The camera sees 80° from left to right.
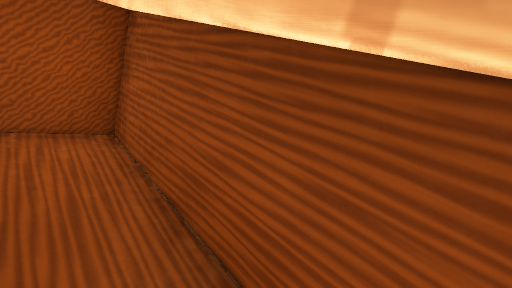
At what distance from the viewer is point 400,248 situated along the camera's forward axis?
743 mm

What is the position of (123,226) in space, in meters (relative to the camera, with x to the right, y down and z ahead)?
(-0.594, 0.370, 1.370)

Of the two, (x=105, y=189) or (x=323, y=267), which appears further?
(x=105, y=189)

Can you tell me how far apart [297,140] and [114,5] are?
1810mm

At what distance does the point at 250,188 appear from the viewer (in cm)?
116.5

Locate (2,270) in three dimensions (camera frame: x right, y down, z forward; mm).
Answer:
(-831, 415, 1002)

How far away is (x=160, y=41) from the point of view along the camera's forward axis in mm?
1775

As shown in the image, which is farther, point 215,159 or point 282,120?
point 215,159

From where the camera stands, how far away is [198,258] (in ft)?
4.25

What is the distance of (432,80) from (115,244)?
125.1 cm

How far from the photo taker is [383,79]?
778mm

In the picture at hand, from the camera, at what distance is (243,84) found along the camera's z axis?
1.20 metres

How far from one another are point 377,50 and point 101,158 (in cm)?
181.6

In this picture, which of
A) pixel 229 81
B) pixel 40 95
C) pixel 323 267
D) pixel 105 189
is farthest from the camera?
pixel 40 95

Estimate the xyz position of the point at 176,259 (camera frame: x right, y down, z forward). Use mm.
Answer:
(-327, 474, 1255)

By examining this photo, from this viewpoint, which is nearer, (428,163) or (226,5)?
(226,5)

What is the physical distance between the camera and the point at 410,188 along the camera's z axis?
72.7 centimetres

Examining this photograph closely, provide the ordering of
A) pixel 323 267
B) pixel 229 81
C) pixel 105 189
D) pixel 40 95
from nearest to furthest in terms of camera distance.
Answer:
pixel 323 267, pixel 229 81, pixel 105 189, pixel 40 95

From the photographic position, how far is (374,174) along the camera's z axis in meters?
0.79

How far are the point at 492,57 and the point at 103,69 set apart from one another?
2.30 metres

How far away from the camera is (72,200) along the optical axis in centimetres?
145.8

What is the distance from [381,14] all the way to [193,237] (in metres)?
1.30

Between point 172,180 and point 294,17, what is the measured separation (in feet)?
4.26
